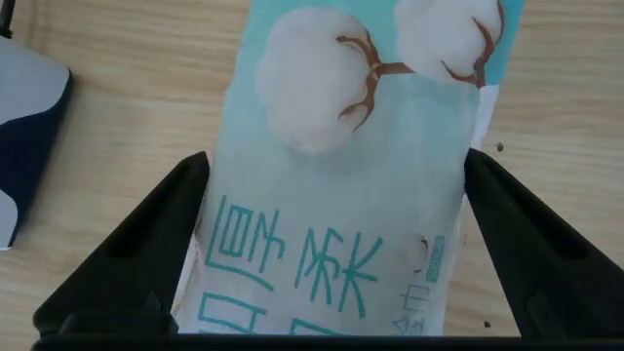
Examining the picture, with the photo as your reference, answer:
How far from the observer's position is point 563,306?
69mm

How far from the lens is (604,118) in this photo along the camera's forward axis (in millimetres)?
157

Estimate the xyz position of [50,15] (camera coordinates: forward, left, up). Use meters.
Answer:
(0.207, 0.170, 0.104)

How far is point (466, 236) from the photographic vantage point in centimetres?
15.8

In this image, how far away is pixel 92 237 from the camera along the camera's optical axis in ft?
0.574

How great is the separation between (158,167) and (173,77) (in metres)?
0.054

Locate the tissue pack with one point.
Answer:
[342, 117]

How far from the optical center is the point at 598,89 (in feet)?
0.523

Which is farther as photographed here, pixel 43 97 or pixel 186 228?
pixel 43 97

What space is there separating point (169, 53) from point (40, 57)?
2.67 inches

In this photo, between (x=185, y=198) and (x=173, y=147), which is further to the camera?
(x=173, y=147)

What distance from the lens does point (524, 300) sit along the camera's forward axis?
0.081 meters

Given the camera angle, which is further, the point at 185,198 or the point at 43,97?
the point at 43,97

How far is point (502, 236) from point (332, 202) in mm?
50

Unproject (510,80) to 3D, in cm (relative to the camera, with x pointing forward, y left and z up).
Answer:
(16.5, -10.4, 4.9)

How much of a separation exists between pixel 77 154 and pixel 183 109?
7.0 centimetres

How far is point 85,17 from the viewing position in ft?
0.666

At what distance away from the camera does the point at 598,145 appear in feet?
0.510

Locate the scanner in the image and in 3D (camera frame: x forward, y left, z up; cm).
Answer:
[24,147], at (17.2, 15.5, 1.4)
